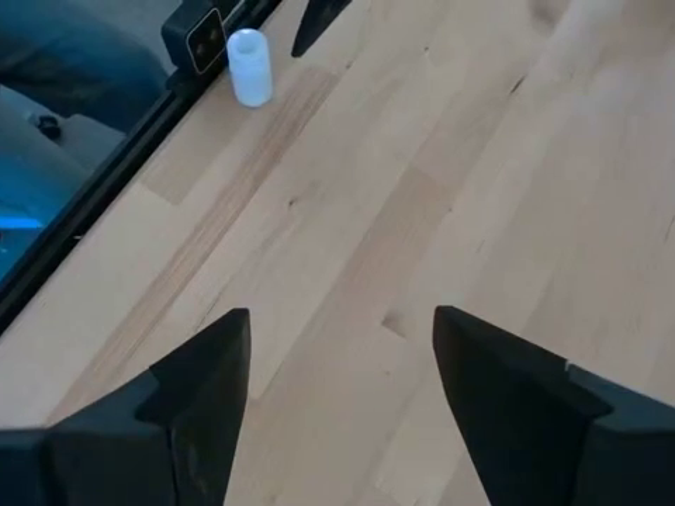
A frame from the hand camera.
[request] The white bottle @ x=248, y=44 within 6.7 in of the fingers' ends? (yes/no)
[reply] no
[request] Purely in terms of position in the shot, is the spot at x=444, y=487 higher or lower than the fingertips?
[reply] lower
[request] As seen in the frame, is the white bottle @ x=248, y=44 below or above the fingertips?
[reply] above
